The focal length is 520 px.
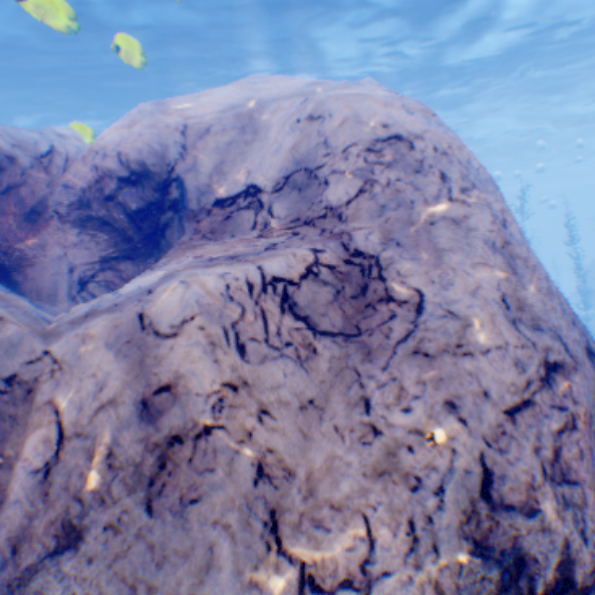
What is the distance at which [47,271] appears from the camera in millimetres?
5258

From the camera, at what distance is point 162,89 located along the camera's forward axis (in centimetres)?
2144

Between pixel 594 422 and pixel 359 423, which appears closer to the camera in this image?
pixel 359 423

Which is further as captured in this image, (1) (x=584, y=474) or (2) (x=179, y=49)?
(2) (x=179, y=49)

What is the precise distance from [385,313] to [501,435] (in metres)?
1.05

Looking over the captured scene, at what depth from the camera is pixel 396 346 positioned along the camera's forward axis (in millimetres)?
3430

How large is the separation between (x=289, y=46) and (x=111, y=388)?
18502 millimetres

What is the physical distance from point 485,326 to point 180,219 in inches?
128

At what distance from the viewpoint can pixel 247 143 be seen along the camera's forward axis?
531 centimetres

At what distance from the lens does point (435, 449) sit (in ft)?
9.64

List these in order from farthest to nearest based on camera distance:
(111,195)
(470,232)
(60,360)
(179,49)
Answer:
(179,49)
(111,195)
(470,232)
(60,360)

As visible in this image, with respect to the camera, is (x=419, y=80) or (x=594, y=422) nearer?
(x=594, y=422)

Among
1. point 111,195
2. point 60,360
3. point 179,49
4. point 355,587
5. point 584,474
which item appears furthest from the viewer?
point 179,49

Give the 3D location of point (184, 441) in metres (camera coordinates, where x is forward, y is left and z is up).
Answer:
(2.96, 0.64, -0.79)

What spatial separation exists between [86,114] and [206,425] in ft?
79.0

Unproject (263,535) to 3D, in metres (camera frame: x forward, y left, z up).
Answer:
(2.80, 0.18, -1.23)

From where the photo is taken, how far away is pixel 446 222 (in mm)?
4035

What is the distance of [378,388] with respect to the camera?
10.8 feet

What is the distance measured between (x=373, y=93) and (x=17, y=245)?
3937 mm

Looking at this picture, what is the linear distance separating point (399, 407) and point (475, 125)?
34360mm

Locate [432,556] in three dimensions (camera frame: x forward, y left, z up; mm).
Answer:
(2620, -648, -1242)

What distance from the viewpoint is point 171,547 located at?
2.73 meters

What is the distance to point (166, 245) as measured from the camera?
225 inches
